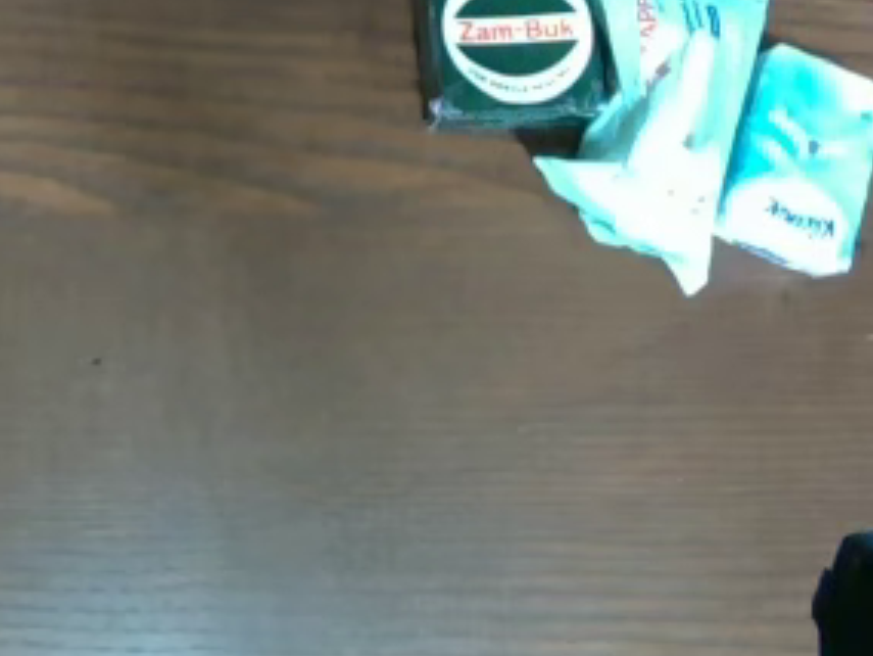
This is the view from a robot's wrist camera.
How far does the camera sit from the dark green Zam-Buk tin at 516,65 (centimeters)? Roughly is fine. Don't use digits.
thirty-six centimetres
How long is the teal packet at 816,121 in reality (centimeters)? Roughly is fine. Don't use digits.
eight centimetres
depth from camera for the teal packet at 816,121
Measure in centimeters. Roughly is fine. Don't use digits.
thirty-six centimetres
